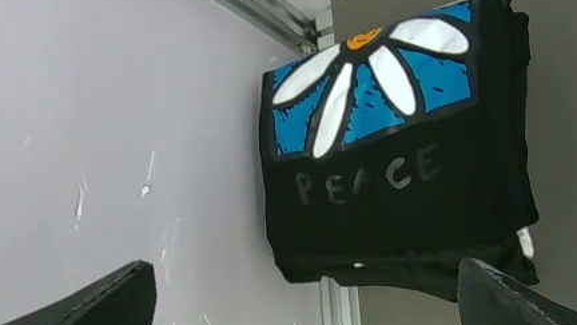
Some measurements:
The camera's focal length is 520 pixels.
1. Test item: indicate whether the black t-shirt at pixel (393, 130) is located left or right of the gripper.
Should be right.
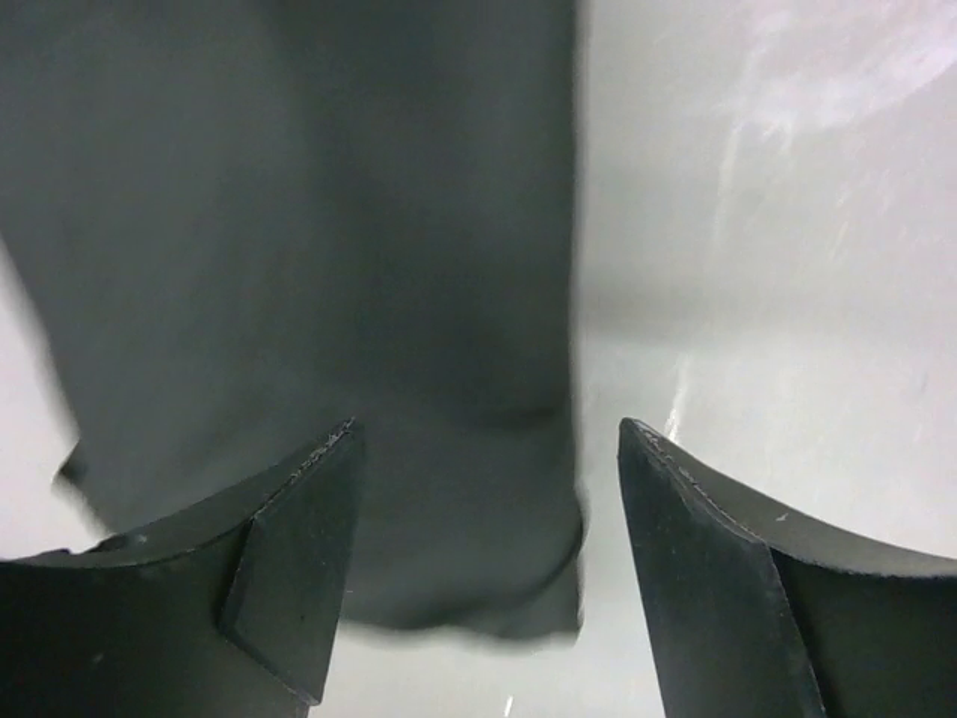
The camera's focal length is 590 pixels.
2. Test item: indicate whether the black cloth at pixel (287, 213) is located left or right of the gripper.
Should be left.
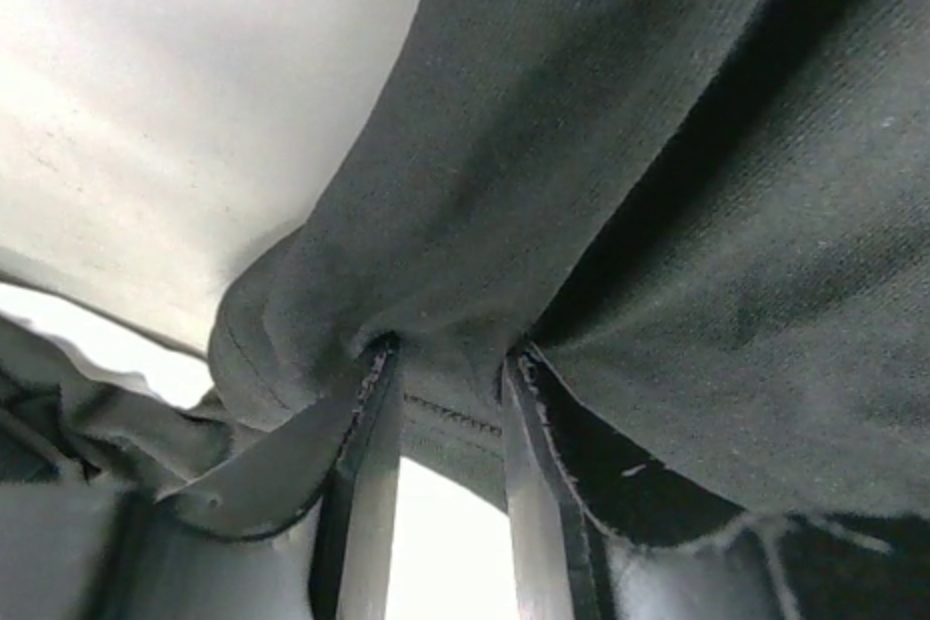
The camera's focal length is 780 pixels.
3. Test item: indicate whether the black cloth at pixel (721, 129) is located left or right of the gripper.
Should be right.
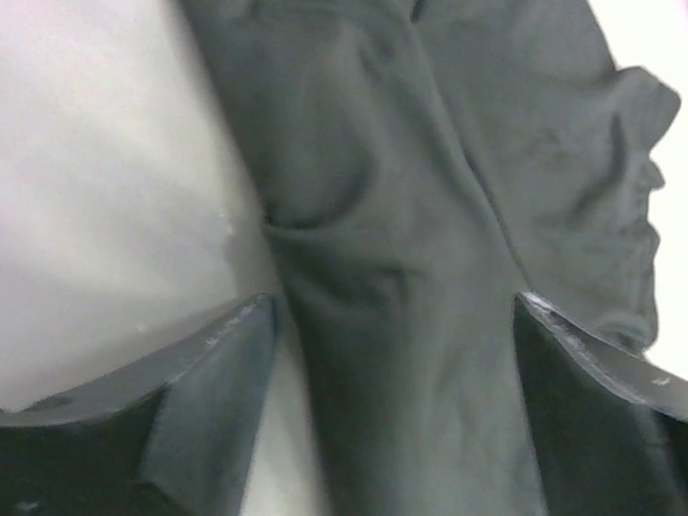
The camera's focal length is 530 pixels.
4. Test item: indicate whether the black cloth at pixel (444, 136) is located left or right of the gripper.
Should be right.
